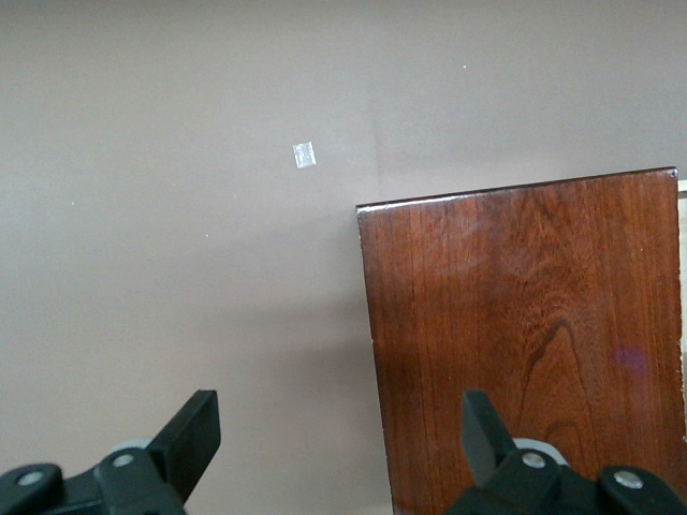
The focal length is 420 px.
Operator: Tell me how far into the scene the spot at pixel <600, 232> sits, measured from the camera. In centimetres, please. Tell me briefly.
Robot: 33 cm or so.
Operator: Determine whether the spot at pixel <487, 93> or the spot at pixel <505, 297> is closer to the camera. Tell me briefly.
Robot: The spot at pixel <505, 297> is in front.
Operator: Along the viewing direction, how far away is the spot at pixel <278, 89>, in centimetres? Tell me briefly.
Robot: Roughly 52 cm from the viewpoint.
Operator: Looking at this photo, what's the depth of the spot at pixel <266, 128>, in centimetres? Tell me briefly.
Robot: Close to 53 cm.
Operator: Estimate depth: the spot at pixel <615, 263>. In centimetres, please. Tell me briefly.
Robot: Depth: 34 cm.
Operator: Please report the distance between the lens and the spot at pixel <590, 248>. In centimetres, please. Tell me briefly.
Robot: Maybe 34 cm.
